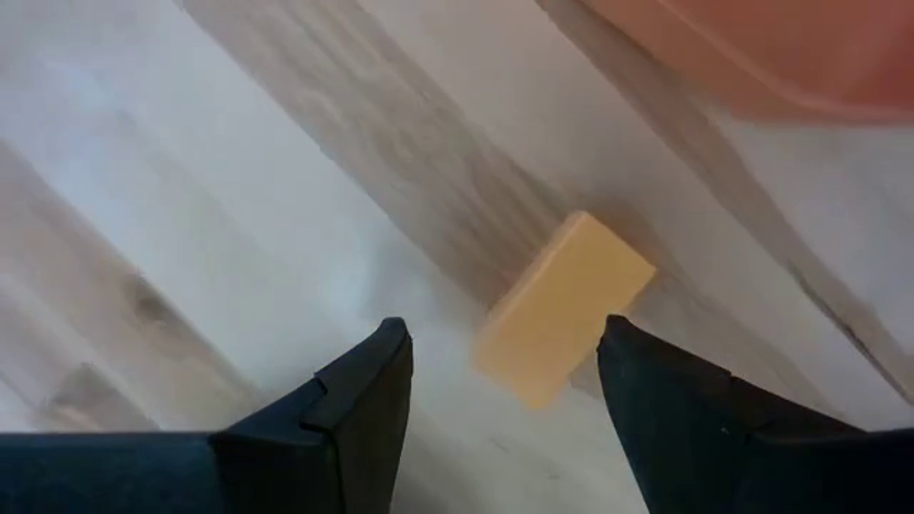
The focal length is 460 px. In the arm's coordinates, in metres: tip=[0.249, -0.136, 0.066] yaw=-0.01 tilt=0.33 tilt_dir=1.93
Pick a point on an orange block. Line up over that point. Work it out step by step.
Orange block: pixel (564, 306)
Going straight down, the gripper lands at: (508, 315)
Error right in the picture ≈ 0.018 m
Error up in the picture ≈ 0.003 m
Picture right, in the arm's axes = (cos(yaw), sin(yaw)) = (cos(-0.01), sin(-0.01)) = (1.000, -0.010)
Picture up, in the arm's axes = (-sin(yaw), cos(yaw)) = (0.010, 1.000)
Move = error right × picture right + error up × picture up = 0.018 × (1.000, -0.010) + 0.003 × (0.010, 1.000) = (0.018, 0.003) m
Target = tip + move = (0.249, -0.136) + (0.018, 0.003) = (0.267, -0.133) m
Length of the move = √(0.018² + 0.003²) = 0.018 m
Lined up before moving (within 0.02 m)? 0.018 < 0.02, so yes
